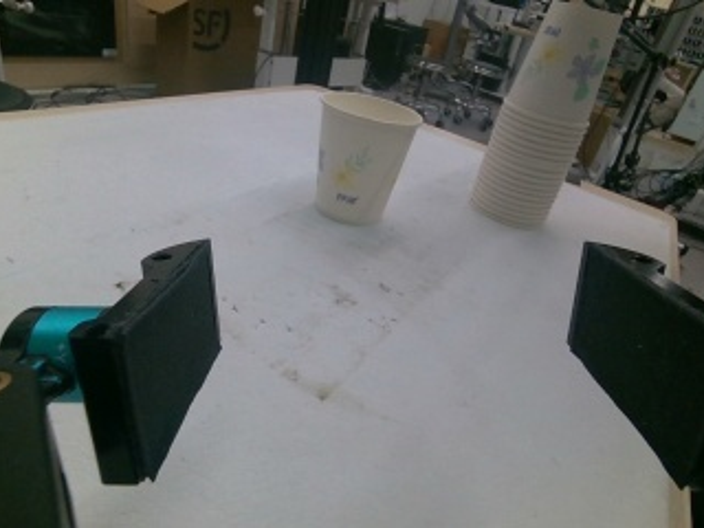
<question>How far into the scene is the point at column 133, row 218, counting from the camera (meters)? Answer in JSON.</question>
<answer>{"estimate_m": 0.30}</answer>
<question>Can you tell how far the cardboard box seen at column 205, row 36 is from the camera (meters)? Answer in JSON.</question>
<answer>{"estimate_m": 2.44}</answer>
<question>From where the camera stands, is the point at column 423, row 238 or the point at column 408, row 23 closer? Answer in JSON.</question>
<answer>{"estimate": "point at column 423, row 238"}</answer>
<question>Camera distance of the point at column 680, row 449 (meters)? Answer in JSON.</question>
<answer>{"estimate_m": 0.07}</answer>
